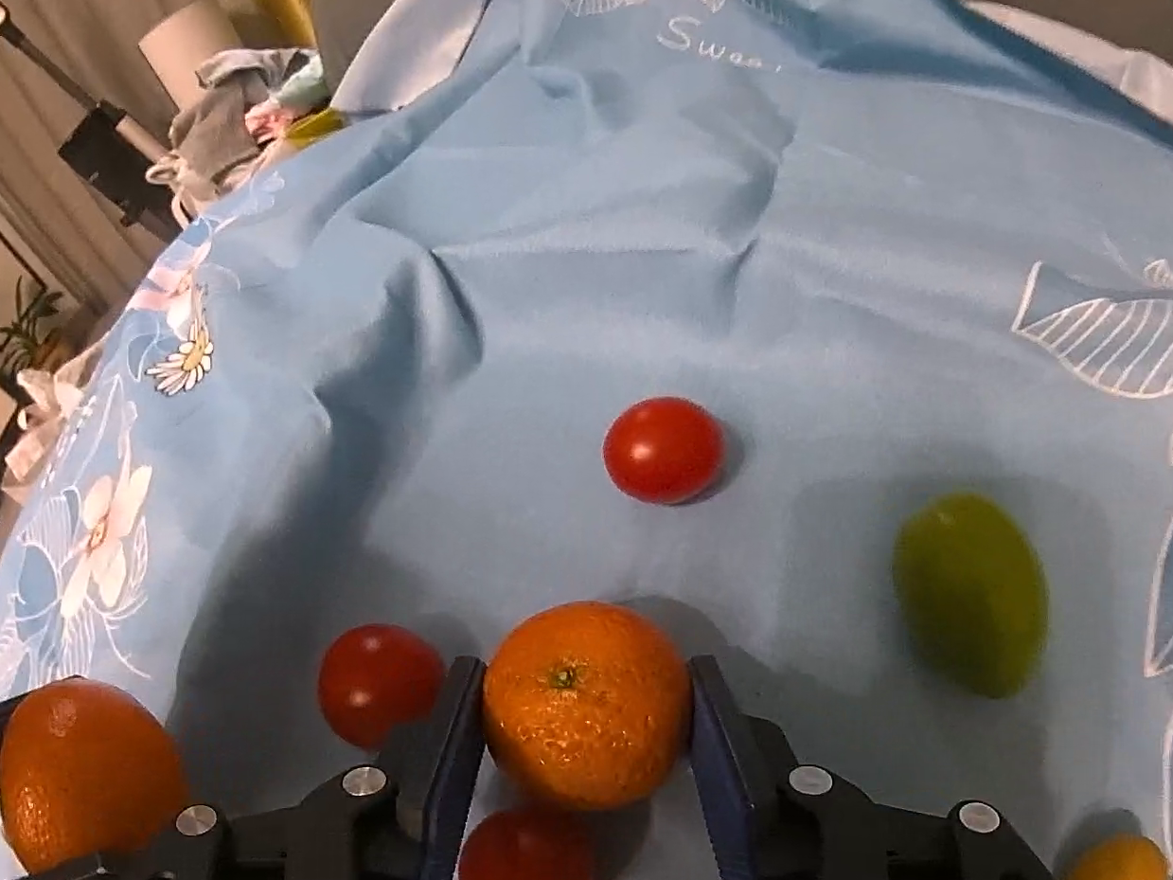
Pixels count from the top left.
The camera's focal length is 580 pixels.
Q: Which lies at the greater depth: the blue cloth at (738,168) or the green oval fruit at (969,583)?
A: the blue cloth
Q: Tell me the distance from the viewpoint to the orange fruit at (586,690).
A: 96 millimetres
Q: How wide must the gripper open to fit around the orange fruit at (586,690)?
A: 38 millimetres
